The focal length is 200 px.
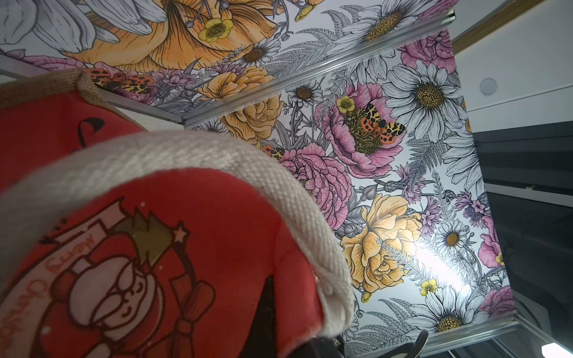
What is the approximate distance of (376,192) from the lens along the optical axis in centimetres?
75.8

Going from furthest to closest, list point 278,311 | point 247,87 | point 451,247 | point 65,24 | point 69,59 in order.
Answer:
1. point 451,247
2. point 247,87
3. point 69,59
4. point 65,24
5. point 278,311

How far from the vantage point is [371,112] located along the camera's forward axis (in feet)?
2.381

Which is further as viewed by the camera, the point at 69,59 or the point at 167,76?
the point at 167,76

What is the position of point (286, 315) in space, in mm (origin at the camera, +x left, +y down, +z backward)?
(0, 43, -70)

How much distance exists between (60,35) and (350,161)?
73.6 cm

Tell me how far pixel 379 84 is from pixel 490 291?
32.90 inches

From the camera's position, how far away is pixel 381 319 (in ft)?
2.670

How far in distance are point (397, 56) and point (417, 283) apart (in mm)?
785

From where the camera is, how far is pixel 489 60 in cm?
168.7

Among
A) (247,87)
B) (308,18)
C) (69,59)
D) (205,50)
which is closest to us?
(69,59)

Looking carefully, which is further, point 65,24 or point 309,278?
point 65,24

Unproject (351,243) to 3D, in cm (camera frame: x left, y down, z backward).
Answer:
(-24.6, 22.8, -78.1)

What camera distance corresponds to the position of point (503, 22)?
1.499 meters

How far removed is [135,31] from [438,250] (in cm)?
103.9

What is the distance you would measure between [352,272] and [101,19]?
0.909 m

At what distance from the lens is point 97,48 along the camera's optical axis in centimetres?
29.6

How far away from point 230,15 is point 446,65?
0.753 m

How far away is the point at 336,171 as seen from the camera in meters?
0.752

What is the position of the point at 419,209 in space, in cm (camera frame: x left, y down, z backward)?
(-48.9, 10.5, -76.2)

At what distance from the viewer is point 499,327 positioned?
79.8 cm

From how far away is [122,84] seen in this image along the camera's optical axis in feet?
1.331
